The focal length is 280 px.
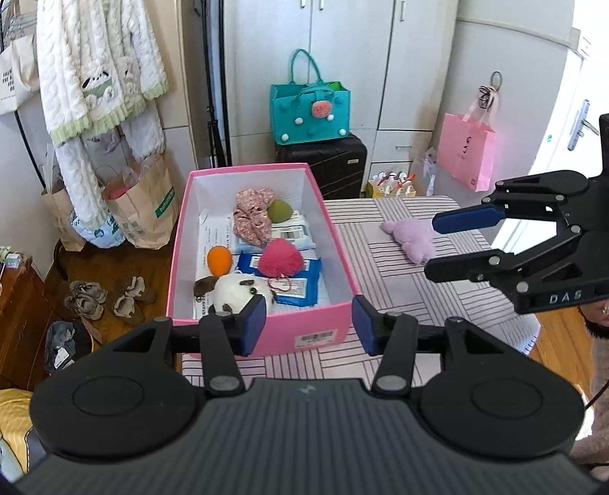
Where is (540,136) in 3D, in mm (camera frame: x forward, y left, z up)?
(679, -802, 337)

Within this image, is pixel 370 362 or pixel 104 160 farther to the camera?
pixel 104 160

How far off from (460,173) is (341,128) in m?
0.545

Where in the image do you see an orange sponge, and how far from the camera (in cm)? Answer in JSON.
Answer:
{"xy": [220, 259], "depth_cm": 41.3}

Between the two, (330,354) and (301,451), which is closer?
(301,451)

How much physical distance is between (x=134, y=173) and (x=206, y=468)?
4.093 ft

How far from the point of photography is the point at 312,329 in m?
0.302

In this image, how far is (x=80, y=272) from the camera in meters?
1.138

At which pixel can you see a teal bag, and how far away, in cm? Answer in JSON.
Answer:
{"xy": [310, 112], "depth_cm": 96.3}

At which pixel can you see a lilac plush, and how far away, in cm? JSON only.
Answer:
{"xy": [409, 238], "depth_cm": 48.1}

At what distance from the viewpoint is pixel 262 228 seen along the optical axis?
420mm

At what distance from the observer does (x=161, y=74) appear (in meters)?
0.851

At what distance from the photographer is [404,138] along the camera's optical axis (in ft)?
4.386

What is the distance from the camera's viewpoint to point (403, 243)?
48.3 centimetres

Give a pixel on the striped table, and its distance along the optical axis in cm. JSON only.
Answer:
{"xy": [419, 305], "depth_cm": 41.2}

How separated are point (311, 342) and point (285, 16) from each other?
1.081 meters

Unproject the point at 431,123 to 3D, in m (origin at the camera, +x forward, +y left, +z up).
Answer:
(1.295, -0.651, 0.579)

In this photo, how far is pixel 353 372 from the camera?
0.331 m

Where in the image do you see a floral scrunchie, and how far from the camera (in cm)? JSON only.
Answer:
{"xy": [253, 217], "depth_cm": 43.7}

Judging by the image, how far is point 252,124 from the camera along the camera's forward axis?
3.682 ft

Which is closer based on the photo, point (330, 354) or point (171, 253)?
point (330, 354)

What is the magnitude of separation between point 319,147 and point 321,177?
0.393 ft

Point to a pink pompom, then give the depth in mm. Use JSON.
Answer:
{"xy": [281, 259], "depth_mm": 400}
